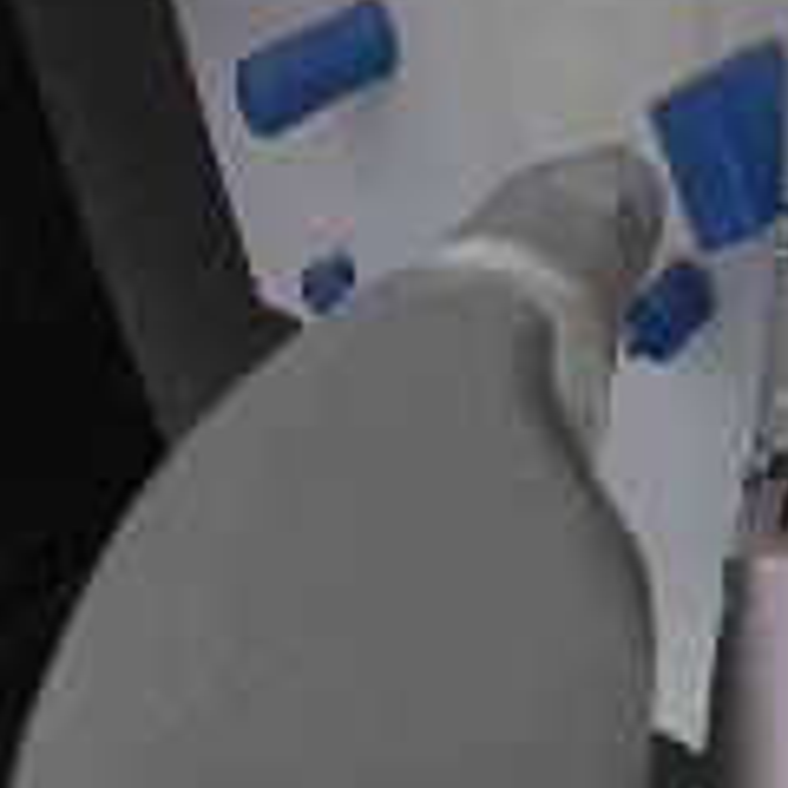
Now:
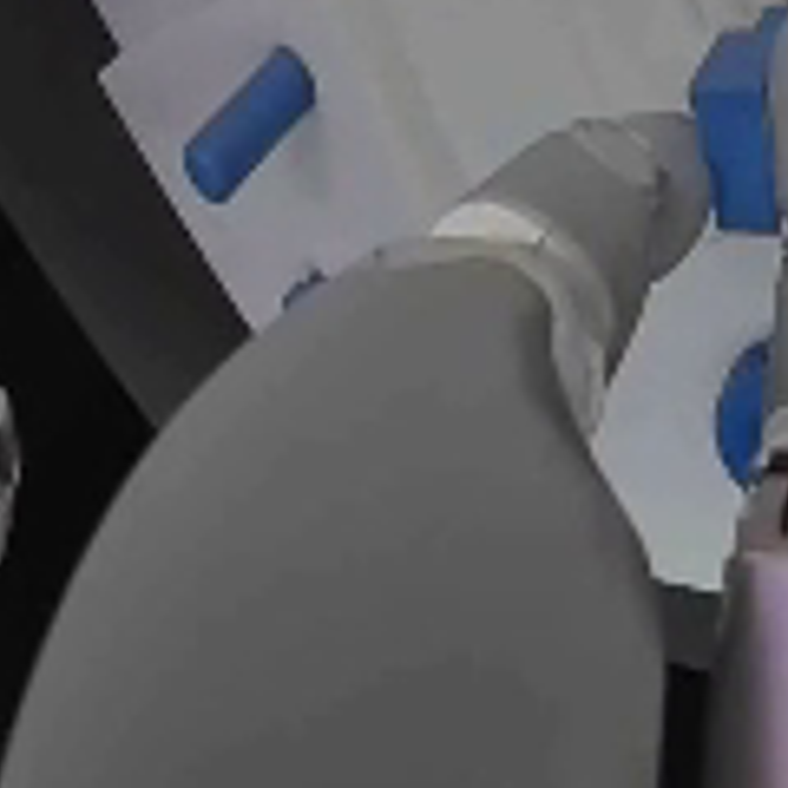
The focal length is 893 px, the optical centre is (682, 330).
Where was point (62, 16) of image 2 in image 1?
out of view
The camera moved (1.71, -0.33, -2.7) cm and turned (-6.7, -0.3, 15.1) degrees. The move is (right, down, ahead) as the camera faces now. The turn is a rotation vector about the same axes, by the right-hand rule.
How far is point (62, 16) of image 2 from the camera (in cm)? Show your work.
Same point in image 1: out of view, so can't triangulate
Estimated depth ≈ 27.1 cm
